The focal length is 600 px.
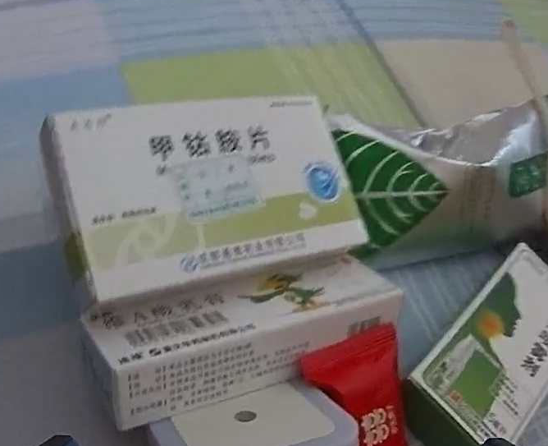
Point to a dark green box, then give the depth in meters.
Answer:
[500,356], 0.251 meters

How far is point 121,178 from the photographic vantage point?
20.8 cm

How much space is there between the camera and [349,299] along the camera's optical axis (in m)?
0.233

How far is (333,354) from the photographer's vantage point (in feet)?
0.739

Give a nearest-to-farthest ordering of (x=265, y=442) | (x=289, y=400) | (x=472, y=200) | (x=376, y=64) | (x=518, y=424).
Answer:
(x=265, y=442)
(x=289, y=400)
(x=518, y=424)
(x=472, y=200)
(x=376, y=64)

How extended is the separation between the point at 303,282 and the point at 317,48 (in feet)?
0.647

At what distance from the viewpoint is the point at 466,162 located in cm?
28.7

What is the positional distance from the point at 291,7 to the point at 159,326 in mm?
272

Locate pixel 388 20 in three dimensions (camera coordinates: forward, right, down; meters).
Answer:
(0.423, 0.082, -0.148)

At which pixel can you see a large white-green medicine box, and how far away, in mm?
(196,196), 219 mm

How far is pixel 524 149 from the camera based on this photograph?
0.314 metres

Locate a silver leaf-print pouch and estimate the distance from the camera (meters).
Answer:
(443,187), 0.285 meters

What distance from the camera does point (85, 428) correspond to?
0.215 metres

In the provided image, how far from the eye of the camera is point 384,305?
0.781ft

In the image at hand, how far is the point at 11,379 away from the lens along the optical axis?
0.218m

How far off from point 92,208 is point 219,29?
0.207 m

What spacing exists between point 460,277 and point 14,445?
0.228m

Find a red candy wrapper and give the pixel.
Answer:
[364, 410]

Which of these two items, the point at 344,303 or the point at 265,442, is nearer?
the point at 265,442

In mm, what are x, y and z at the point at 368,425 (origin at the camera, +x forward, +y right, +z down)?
(220, 36, 75)

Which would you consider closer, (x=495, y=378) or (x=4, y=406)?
(x=4, y=406)
